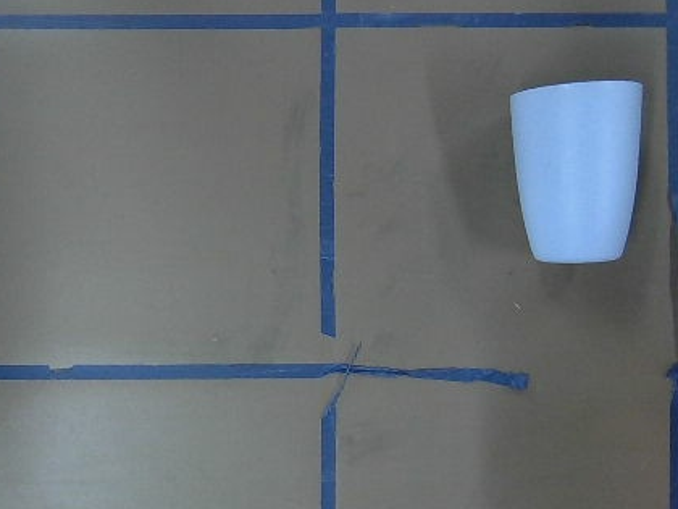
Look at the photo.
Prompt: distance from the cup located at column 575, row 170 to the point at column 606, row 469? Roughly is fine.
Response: 21 cm

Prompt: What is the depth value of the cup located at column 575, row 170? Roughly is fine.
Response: 46 cm

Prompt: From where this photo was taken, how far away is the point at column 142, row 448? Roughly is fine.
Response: 50 cm

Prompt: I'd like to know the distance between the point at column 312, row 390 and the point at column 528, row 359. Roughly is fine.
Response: 15 cm

